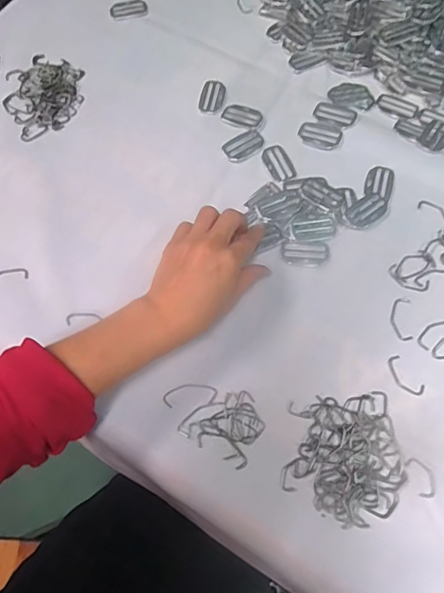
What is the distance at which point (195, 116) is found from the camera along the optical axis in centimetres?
50.3

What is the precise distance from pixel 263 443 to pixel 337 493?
0.226 feet

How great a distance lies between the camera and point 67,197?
0.47 m

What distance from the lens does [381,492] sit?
361mm

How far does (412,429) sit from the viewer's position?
37.7cm

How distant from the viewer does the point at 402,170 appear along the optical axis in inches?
18.45

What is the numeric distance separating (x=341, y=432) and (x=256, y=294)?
0.461 ft

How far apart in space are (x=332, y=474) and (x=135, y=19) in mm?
570

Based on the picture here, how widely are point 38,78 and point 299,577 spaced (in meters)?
0.58

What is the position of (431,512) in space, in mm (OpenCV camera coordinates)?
(165, 169, 356)

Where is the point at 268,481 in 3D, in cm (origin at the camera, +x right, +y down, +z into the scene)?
(3.8, 15.0, 36.6)

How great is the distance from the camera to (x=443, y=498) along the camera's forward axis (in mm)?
359

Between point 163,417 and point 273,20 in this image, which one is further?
point 273,20

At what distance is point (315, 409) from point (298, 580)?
0.419 ft

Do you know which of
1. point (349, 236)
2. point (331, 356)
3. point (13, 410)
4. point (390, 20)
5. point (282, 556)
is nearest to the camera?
point (13, 410)

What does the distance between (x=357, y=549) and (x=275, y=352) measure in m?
0.16

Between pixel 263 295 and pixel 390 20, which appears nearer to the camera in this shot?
pixel 263 295

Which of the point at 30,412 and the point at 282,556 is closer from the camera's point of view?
the point at 30,412

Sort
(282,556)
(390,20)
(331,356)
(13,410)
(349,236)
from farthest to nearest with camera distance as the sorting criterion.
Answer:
1. (390,20)
2. (349,236)
3. (331,356)
4. (282,556)
5. (13,410)

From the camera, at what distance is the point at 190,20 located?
0.56m

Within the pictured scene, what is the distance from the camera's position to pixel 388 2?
1.739ft

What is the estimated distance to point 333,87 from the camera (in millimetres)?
510

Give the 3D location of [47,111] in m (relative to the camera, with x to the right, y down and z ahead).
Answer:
(-0.200, -0.212, 0.512)
